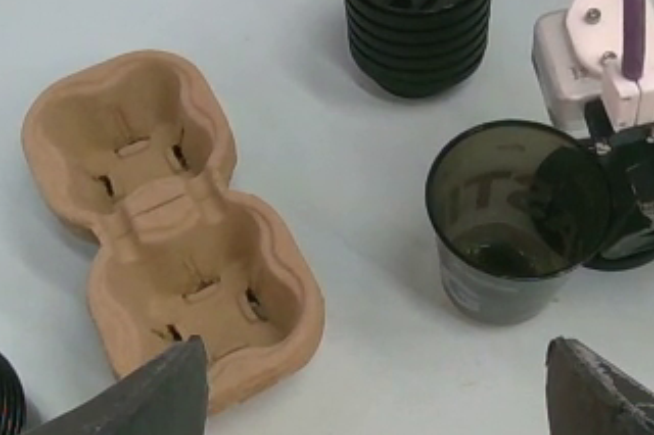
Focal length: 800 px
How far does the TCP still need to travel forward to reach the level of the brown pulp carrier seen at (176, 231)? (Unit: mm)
Still 191 millimeters.
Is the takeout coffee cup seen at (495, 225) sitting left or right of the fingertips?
Right, judging by the image.
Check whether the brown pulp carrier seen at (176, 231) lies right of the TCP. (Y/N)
N
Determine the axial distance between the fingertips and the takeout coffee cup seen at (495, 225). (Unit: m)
0.213 meters more.
